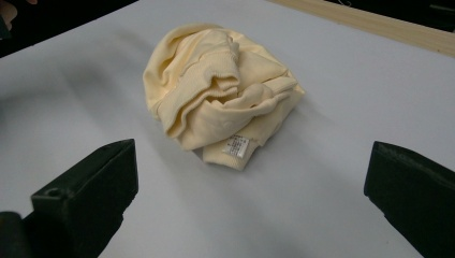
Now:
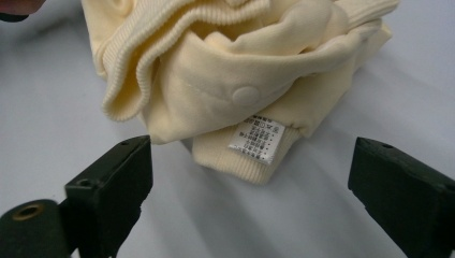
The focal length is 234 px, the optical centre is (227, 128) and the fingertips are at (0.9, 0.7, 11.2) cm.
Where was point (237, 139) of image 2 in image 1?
[226, 147]
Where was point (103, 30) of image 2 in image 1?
[154, 94]
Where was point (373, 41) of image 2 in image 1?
[294, 97]
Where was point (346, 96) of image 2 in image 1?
[284, 124]
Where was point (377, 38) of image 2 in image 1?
[297, 94]
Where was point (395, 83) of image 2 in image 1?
[311, 116]
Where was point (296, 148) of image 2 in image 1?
[258, 152]
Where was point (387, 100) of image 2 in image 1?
[307, 126]
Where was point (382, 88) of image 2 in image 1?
[305, 119]
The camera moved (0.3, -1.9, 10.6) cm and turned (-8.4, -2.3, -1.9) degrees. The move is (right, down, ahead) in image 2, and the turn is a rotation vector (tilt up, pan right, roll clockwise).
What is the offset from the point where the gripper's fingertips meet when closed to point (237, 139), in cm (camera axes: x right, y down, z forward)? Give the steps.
Same point in image 1: (226, 147)
Lens distortion: small, but the point shifts too little to triangulate reliably
Depth ≈ 10.1 cm
Right of the camera = (x − centre x) × depth / focal length = (237 − 227) × 10.1 / 234 = 0.4 cm
Down from the camera = (y − centre y) × depth / focal length = (139 − 128) × 10.1 / 234 = 0.5 cm
From the fingertips = (right, down, depth) − fingertips = (0.4, 0.5, 10.1) − (0.9, 0.7, 11.2) = (-0.5, -0.2, -1.1) cm
Between the fingers? yes
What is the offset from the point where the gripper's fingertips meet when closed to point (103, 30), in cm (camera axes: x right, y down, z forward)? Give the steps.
Same point in image 1: (154, 94)
Lens distortion: small
With the camera's turn undone = (154, 94) rotated by (8.4, 2.3, 1.9) degrees = (164, 56)
Disparity in x = 164 − 103 = 61 px
Pixels from centre = 164 − 227 = -63 px
Depth = (focal length × move right − pixels from centre × move ahead) / disparity = (234 × 0.3 − (-63) × 10.6) / 61 = (70.2 − (-667.8)) / 61 = 738 / 61 = 12.1 cm
Right of the camera = (x − centre x) × depth / focal length = (103 − 227) × 12.1 / 234 = -6.4 cm
Down from the camera = (y − centre y) × depth / focal length = (30 − 128) × 12.1 / 234 = -5.1 cm
From the fingertips = (right, down, depth) − fingertips = (-6.4, -5.1, 12.1) − (0.9, 0.7, 11.2) = (-7.3, -5.8, 0.9) cm
Between the fingers? no
